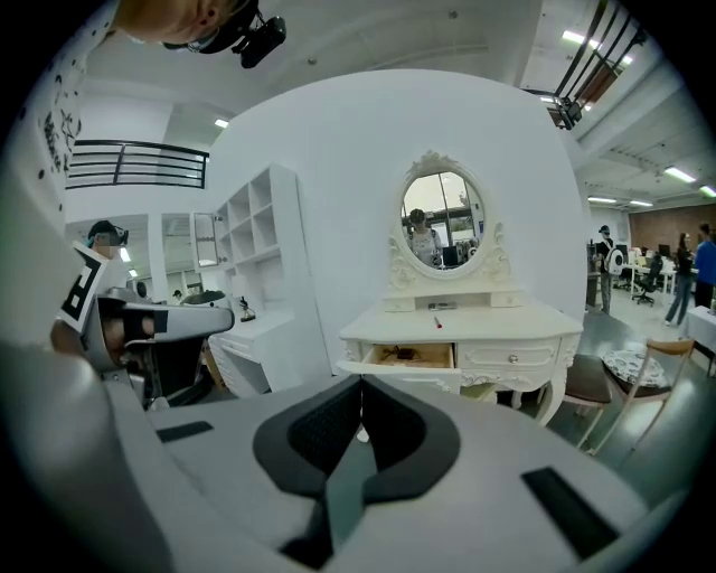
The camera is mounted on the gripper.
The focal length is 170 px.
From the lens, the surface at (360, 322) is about 84.1 cm away.
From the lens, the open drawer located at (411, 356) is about 69.5 cm away.
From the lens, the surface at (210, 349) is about 129.2 cm away.
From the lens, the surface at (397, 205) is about 89.6 cm away.
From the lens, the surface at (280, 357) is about 100.6 cm away.
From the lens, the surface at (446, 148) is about 72.7 cm away.
